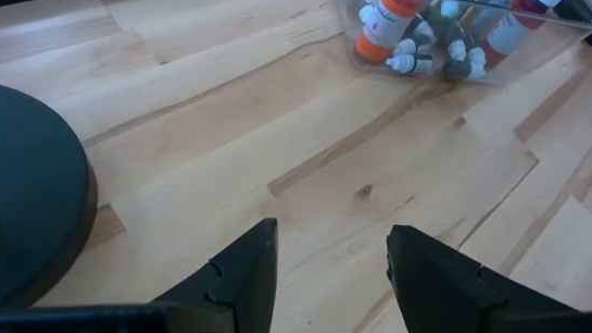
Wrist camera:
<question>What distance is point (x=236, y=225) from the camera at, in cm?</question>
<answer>24.7 cm.</answer>
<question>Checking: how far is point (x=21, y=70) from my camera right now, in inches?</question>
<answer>10.2 in.</answer>
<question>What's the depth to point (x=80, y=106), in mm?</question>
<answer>257 mm.</answer>
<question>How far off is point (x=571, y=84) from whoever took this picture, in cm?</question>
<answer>44.7 cm.</answer>
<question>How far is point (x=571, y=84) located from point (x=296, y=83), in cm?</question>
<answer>38.3 cm.</answer>
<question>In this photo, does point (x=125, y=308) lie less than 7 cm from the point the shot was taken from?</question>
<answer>Yes.</answer>
